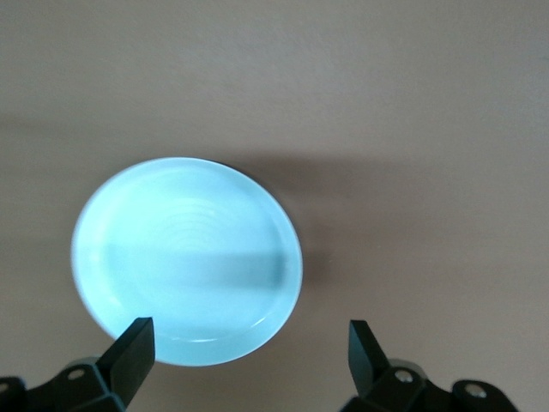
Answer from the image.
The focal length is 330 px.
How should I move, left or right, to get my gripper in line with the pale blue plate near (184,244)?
To bring the tool in line with the pale blue plate near (184,244), nudge it left.
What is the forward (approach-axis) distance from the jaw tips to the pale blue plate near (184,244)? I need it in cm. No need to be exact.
The remaining forward travel before the fingers are even with the pale blue plate near (184,244) is 12 cm.
